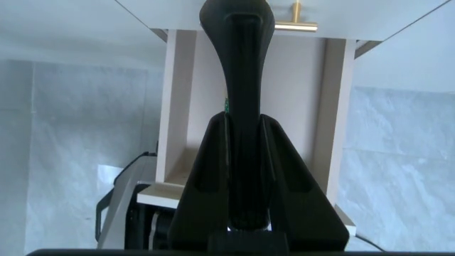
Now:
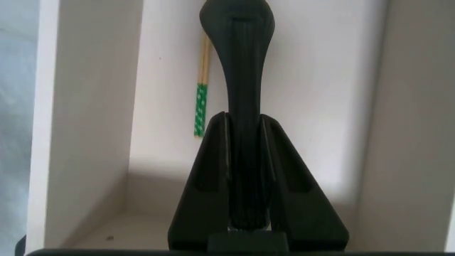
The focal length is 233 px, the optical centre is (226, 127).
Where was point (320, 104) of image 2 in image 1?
[293, 108]
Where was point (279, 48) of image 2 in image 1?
[270, 78]
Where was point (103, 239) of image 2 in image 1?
[181, 179]
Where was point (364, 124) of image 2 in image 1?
[316, 118]
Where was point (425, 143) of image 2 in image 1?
[332, 126]
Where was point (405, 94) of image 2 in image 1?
[328, 104]
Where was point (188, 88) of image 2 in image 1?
[220, 100]
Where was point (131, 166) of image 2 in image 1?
[188, 144]
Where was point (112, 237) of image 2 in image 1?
[185, 179]
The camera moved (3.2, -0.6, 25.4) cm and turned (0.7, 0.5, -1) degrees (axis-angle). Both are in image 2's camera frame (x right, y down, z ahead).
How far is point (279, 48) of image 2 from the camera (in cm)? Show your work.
Same point in image 1: (270, 78)
Lens distortion: small
With the camera's turn undone = (270, 78) rotated by (-0.7, -0.5, 1) degrees = (269, 82)
Parallax in y = 82 - 48 = 34 px
Pixels from centre = 82 - 127 = -45 px
Depth = (focal length · move down - pixels from centre · move ahead) / parallax = (233 · (-0.6) - (-45) · 25.4) / 34 = (-139.8 - (-1143)) / 34 = 1003.2 / 34 = 29.5 cm
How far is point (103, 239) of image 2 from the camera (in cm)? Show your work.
Same point in image 1: (181, 179)
Lens distortion: small
With the camera's turn undone = (181, 179) rotated by (-0.7, -0.5, 1) degrees = (178, 181)
Parallax in x = 178 - 103 = 75 px
Pixels from centre = 178 - 226 = -48 px
Depth = (focal length · move right - pixels from centre · move ahead) / parallax = (233 · 3.2 - (-48) · 25.4) / 75 = (745.6 - (-1219.2)) / 75 = 1964.8 / 75 = 26.2 cm
